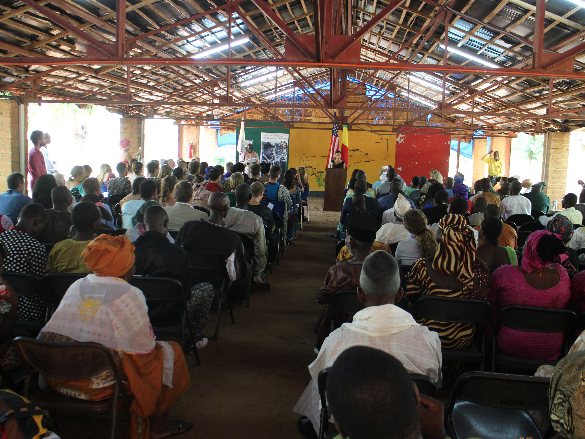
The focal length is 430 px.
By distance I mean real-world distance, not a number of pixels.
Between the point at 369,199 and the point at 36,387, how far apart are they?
15.4 feet

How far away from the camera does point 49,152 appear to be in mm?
12383

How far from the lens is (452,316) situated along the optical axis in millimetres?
2508

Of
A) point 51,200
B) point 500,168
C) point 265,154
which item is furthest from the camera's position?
point 265,154

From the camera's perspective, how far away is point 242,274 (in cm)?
388

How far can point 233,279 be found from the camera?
3610mm

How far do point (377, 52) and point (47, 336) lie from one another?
1340 cm

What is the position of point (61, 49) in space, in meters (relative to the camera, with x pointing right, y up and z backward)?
(-4.54, 3.34, -8.58)

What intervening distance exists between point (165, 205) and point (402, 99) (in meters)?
14.1

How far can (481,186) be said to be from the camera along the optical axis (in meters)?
6.80

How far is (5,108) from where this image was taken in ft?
30.3

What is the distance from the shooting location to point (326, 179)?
11773 millimetres

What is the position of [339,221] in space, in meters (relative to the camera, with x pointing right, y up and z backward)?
(0.80, -0.04, -7.27)

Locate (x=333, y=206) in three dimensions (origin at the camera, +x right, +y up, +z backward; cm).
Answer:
(115, 38, -1209)

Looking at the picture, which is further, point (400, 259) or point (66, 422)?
point (400, 259)

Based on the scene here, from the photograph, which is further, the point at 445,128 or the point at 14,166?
the point at 445,128

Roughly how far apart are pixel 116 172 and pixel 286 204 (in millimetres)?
11378

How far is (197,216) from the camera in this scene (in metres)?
4.39

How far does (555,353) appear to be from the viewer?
102 inches

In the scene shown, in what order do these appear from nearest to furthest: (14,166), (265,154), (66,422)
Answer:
1. (66,422)
2. (14,166)
3. (265,154)

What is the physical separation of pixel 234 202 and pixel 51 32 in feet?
16.5

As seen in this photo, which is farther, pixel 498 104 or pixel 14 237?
pixel 498 104

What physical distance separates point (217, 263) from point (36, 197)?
2.48 m
